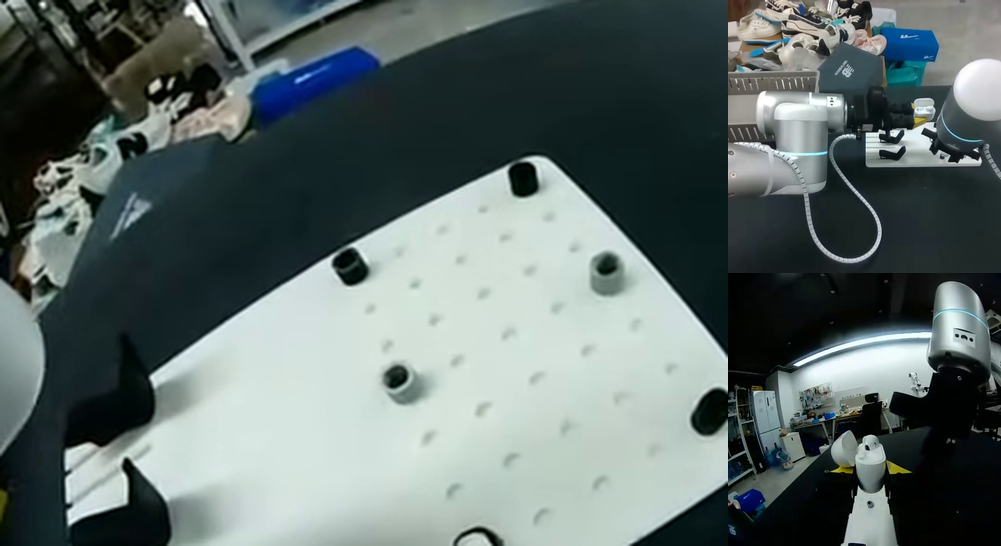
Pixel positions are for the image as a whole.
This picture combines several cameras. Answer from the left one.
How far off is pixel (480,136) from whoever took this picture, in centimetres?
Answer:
24.4 centimetres
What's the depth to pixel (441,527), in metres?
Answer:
0.126 metres
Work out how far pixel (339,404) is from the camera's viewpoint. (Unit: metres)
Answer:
0.167 metres
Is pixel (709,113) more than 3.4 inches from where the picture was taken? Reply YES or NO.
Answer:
YES
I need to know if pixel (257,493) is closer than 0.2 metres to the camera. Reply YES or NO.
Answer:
YES
